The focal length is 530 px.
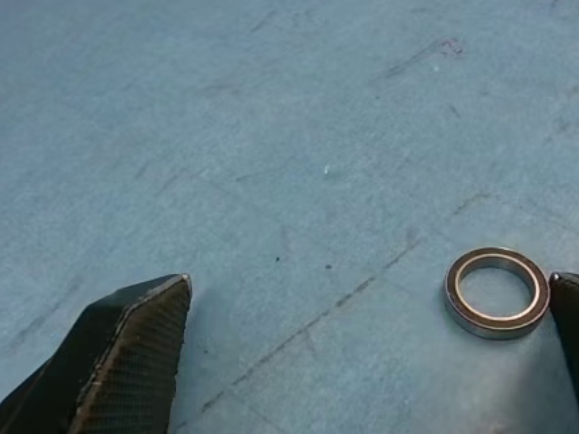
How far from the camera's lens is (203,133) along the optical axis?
0.508 feet

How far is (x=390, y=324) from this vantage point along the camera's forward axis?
0.10 meters

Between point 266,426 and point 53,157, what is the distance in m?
0.11

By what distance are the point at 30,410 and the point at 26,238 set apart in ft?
0.28

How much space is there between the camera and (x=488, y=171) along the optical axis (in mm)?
127

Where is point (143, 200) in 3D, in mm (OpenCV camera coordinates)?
(-38, -4, 140)

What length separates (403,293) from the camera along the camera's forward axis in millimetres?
107

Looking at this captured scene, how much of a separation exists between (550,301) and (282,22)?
5.40 inches

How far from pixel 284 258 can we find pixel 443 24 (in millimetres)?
106

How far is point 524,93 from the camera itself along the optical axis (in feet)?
0.47

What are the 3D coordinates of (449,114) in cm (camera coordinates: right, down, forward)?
(4.4, -2.8, 14.4)

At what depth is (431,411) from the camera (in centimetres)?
9.0

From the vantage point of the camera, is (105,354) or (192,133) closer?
(105,354)

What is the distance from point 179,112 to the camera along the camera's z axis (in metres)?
0.16

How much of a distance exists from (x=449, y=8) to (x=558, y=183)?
0.09 meters

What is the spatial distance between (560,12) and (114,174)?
0.487ft

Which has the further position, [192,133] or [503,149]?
[192,133]

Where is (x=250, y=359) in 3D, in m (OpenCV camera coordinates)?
(-0.008, 0.028, 0.103)

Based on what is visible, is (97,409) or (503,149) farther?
(503,149)

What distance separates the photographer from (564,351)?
9.2 centimetres

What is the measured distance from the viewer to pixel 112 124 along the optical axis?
0.17 meters

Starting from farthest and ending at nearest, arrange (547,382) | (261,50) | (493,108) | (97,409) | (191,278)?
(261,50)
(493,108)
(191,278)
(547,382)
(97,409)

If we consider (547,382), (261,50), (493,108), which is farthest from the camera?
(261,50)
